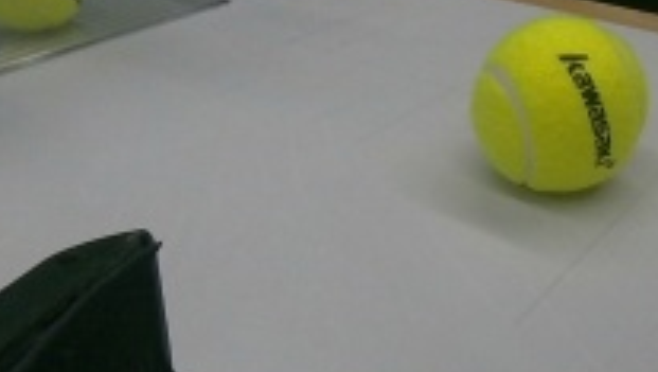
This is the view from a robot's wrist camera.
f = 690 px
Compare the depth of pixel 475,147 and pixel 49,249. Which is farther? pixel 475,147
How far does pixel 554,220 lie from the point of view of this shot (centimeters)? ~25.2 cm
Give the depth of pixel 634,84 relative to the camera. Give it in centimeters. ~23.6 cm
What's the 3D distance pixel 475,147 to pixel 49,249 (centimeters)? ~17.2 cm
